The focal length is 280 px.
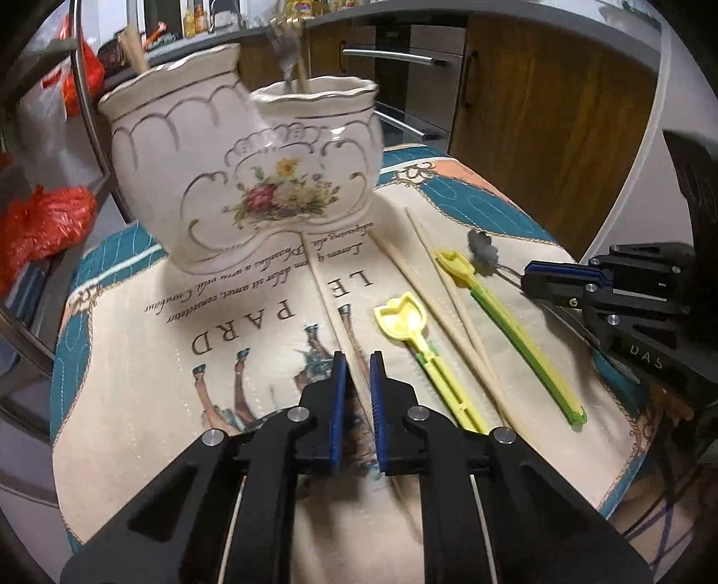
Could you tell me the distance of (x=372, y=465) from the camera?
0.10 m

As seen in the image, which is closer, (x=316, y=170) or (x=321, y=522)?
(x=321, y=522)

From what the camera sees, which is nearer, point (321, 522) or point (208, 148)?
point (321, 522)

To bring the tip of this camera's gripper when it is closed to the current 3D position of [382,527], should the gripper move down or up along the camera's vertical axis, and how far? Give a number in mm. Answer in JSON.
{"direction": "down", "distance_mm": 59}

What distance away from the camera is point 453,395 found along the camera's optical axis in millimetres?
114

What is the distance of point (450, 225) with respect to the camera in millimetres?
200

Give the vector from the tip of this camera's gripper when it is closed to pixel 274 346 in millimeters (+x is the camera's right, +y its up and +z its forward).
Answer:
(-41, 8, 5)

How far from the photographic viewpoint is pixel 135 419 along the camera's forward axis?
10.2 centimetres

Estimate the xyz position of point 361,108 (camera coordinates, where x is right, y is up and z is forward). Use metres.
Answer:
(0.003, 0.106, 0.131)

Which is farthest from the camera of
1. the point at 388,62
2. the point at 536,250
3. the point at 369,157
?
the point at 388,62

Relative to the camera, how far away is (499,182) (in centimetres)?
50.7

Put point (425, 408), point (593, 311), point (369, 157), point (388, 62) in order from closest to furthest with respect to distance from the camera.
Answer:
point (425, 408)
point (593, 311)
point (369, 157)
point (388, 62)

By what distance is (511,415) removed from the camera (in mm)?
110

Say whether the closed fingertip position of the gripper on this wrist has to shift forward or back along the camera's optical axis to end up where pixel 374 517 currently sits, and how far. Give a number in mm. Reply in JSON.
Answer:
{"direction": "back", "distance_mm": 46}

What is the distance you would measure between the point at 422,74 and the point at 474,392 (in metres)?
0.76

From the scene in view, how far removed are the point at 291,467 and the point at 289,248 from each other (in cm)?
14.3

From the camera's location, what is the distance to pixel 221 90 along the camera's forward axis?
96 mm

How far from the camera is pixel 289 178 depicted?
0.469ft

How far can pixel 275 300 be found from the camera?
0.505ft

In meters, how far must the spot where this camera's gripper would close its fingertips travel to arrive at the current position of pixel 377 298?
0.04

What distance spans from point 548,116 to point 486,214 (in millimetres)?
356

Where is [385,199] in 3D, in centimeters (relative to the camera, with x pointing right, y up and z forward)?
(2.5, 7.9, 21.9)

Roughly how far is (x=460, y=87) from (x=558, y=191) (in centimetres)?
32.0

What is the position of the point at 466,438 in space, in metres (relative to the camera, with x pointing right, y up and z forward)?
(0.033, -0.043, 0.071)

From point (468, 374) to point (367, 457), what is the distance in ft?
0.21

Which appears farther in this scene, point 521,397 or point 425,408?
point 521,397

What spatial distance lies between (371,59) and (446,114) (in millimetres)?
395
